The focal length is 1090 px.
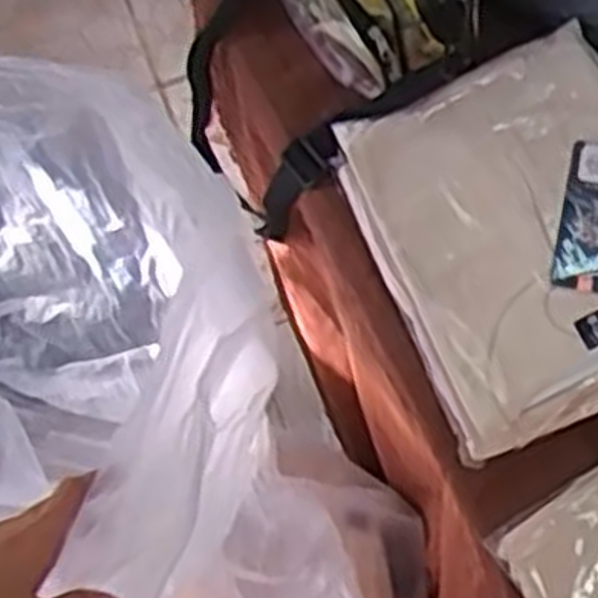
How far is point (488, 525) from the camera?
0.783 m

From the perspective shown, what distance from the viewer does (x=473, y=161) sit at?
0.803m

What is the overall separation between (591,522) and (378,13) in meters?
0.389

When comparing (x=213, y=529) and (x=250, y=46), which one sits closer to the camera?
(x=213, y=529)

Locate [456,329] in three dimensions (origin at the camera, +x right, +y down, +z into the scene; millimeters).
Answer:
(114, 22, 780)

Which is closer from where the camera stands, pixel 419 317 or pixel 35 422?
pixel 419 317

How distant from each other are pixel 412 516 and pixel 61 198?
1.636 ft

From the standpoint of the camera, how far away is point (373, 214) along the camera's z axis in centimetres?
82.8

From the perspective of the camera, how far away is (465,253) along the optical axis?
0.786m

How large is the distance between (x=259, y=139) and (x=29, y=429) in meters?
0.337

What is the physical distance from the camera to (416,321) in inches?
31.69

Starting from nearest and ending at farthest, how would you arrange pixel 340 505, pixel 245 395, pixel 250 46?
1. pixel 245 395
2. pixel 250 46
3. pixel 340 505

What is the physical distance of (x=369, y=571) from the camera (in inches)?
43.53

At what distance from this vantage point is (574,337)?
0.750 meters

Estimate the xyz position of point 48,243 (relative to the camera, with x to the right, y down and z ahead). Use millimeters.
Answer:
(-219, -49, 982)

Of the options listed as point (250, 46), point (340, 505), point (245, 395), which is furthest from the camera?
point (340, 505)

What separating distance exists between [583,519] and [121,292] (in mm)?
444

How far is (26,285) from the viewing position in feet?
3.326

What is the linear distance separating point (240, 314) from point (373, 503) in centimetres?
52.5

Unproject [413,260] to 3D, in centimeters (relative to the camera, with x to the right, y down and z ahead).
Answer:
(8.6, -2.9, 80.6)

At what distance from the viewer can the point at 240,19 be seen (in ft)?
3.044

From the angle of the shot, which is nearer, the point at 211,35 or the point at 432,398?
the point at 432,398
